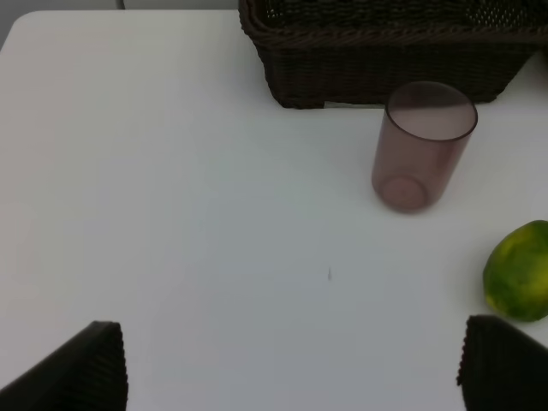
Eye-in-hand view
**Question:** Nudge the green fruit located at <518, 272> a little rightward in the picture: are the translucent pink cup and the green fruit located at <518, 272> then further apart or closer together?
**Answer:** further apart

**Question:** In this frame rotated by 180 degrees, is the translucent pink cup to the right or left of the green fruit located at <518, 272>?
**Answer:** right

